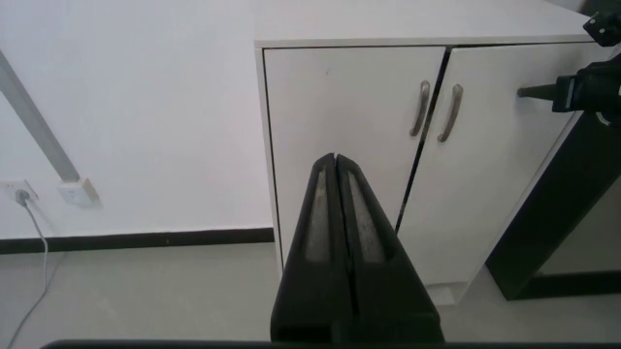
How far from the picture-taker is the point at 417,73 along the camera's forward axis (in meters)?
0.50

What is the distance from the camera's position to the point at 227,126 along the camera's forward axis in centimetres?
89.4

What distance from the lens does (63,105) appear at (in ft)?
2.71

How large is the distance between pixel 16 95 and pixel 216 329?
847 mm

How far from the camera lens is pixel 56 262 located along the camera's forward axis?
1.16 meters

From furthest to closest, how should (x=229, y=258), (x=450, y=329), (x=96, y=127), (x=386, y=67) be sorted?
1. (x=229, y=258)
2. (x=450, y=329)
3. (x=96, y=127)
4. (x=386, y=67)

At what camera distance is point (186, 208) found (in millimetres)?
1098

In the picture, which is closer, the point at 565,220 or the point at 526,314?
the point at 565,220

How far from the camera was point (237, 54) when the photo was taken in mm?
768

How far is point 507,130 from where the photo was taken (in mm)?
588

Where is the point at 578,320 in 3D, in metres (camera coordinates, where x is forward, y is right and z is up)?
(1.034, 0.909, -0.477)

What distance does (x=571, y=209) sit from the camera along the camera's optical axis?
0.80 m

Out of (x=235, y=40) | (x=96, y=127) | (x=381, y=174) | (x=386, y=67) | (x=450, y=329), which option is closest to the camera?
(x=386, y=67)

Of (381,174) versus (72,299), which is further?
(72,299)

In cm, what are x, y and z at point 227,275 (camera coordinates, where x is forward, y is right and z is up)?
(112.9, -28.4, -35.1)

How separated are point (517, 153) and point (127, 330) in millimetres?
1194

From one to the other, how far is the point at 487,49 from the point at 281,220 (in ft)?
1.63

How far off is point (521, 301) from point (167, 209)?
4.175ft

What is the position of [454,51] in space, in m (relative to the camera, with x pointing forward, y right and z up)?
(0.482, 0.228, 0.195)

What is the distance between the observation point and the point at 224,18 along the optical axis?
0.72 meters

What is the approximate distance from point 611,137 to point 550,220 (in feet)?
0.89

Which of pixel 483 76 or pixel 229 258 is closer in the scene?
pixel 483 76

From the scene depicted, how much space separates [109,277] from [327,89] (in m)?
1.08
